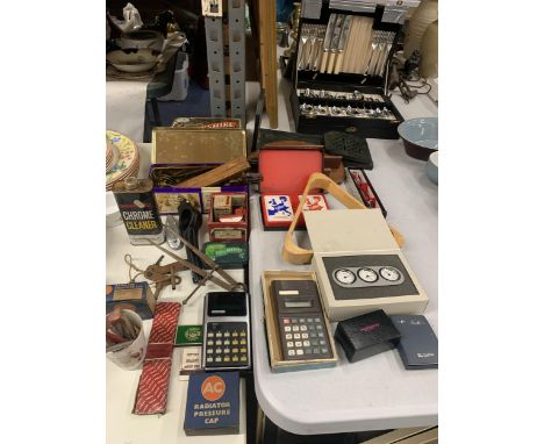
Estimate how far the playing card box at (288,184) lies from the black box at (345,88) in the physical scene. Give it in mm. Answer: 508
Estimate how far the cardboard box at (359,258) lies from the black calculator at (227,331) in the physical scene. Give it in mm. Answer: 274
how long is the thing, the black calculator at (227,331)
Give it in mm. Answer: 138
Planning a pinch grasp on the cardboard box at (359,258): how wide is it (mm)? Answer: 170
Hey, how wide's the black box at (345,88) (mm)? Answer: 348
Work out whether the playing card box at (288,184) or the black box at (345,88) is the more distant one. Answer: black box
